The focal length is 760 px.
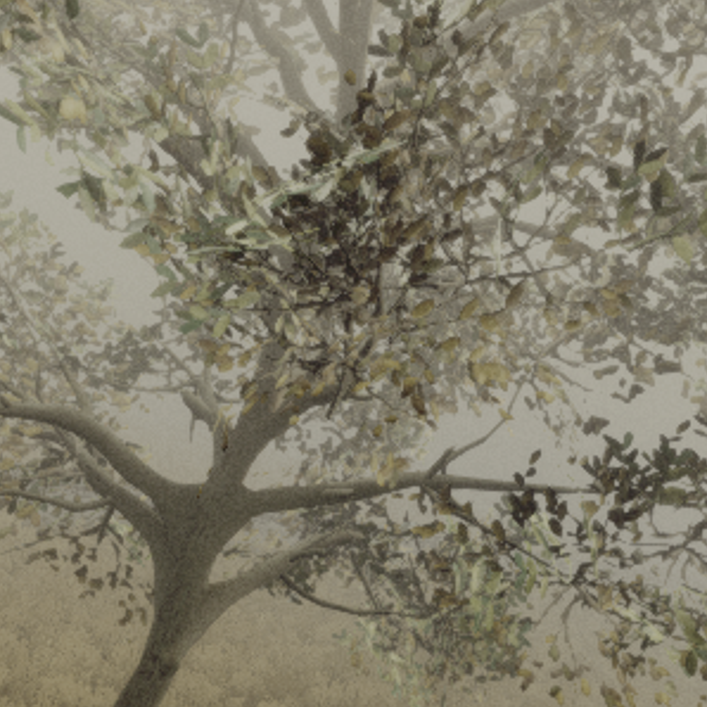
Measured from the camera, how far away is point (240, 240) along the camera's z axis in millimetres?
4298

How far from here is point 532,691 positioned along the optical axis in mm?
18766

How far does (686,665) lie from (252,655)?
10500mm

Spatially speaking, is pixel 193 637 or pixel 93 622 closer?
pixel 193 637

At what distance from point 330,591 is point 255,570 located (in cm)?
1438

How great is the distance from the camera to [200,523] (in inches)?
344

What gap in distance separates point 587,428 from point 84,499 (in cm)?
1809

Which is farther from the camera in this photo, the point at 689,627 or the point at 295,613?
the point at 295,613

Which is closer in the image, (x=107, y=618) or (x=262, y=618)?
(x=107, y=618)

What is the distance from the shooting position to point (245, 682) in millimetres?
15127

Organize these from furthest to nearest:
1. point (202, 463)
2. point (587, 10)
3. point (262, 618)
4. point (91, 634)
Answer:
point (202, 463) > point (262, 618) > point (91, 634) > point (587, 10)

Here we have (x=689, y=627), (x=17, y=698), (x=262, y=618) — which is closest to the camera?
(x=689, y=627)

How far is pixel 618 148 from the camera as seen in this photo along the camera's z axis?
4.74 meters

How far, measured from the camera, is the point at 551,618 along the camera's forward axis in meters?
28.0

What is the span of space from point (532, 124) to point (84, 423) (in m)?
5.80

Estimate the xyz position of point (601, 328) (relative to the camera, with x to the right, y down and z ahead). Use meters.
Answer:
(2.91, -0.33, 8.61)

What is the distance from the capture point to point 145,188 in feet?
16.8

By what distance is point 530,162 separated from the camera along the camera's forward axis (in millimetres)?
9216

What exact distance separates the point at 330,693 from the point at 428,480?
26.3 feet

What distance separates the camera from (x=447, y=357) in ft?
14.0

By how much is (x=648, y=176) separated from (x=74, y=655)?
12932 millimetres
